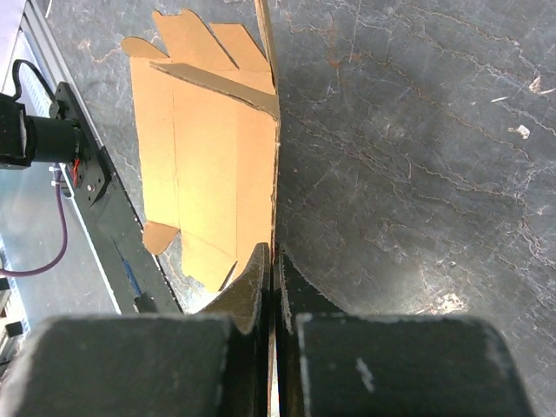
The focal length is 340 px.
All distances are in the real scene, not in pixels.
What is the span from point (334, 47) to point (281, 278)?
214 millimetres

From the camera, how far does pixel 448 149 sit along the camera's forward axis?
215 millimetres

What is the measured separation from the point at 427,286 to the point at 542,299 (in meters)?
0.061

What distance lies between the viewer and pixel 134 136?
1.384ft

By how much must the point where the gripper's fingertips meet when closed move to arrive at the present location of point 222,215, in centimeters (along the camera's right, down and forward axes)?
(-4.9, -1.2, 17.7)

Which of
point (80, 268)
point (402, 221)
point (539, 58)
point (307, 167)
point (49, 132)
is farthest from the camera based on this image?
point (80, 268)

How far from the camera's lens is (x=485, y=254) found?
206 millimetres

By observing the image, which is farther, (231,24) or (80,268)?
(80,268)

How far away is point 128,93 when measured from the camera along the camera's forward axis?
1.392 feet

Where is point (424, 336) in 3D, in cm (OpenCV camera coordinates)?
(1.4, 1.2, 3.3)

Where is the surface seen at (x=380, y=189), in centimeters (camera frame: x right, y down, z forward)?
(7.5, -1.4, 24.2)

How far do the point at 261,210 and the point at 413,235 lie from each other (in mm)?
126

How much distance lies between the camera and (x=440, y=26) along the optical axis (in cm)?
21.2

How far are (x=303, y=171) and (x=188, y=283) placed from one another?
193mm

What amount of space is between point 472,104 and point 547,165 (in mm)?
54

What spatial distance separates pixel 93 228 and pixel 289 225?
0.347 m

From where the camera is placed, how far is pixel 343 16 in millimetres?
250

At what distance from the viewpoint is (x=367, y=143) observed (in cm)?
24.6

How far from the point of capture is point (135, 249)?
17.07 inches

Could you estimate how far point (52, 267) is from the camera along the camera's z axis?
594mm

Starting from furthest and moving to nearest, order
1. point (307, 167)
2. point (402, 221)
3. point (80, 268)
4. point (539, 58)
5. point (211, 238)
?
point (80, 268), point (211, 238), point (307, 167), point (402, 221), point (539, 58)

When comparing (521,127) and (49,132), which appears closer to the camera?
(521,127)

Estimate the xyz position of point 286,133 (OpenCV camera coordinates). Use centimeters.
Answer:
(0.8, -6.4, 28.7)

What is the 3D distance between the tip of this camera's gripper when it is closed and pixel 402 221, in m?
0.124

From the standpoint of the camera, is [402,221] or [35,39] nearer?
[402,221]

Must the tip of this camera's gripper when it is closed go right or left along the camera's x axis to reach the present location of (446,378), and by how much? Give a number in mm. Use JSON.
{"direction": "right", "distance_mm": 18}

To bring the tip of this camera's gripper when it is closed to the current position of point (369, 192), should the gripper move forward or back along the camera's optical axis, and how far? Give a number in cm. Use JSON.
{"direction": "forward", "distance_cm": 9.8}
